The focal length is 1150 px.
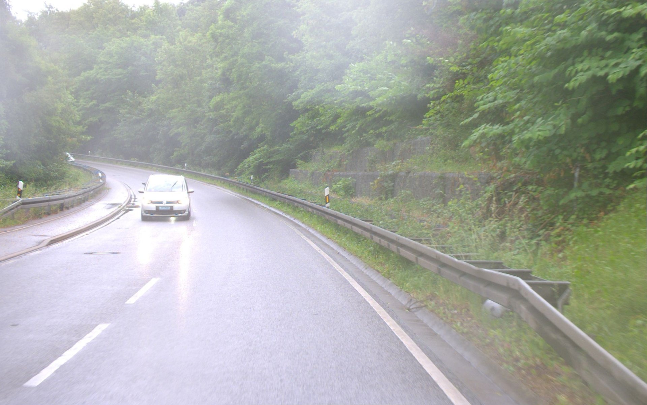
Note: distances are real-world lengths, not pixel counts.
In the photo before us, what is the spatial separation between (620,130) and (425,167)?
1207 cm

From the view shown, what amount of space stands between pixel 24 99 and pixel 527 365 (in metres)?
59.1

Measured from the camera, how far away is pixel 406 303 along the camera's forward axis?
1545 cm

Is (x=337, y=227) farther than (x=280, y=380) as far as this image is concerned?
Yes

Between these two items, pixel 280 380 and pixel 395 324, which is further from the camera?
pixel 395 324

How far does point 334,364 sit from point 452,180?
45.6 ft

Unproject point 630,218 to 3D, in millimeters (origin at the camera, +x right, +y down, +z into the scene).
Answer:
(4025, 260, 15035)

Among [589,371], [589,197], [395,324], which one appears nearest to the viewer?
[589,371]

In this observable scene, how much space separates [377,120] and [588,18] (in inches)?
924

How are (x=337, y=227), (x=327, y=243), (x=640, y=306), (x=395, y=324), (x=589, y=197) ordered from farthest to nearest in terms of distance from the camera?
(x=337, y=227) > (x=327, y=243) > (x=589, y=197) > (x=395, y=324) > (x=640, y=306)

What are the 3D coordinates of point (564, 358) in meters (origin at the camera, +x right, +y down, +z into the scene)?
(1.98, 1.30, 9.42)

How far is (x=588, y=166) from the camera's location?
16.2 meters

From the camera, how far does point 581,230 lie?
52.1 ft

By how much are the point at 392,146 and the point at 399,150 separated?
1224mm

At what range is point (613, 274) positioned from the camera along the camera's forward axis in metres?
13.3

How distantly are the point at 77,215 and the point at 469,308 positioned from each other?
3056 centimetres

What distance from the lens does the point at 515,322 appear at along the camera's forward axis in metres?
10.4

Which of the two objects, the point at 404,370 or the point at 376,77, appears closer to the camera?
the point at 404,370

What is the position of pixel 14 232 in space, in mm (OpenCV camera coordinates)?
(-8136, 881, 30641)

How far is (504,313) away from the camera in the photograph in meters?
11.7

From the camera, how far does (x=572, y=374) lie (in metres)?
8.60

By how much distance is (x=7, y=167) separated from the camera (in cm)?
5420

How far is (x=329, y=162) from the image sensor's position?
55373 mm
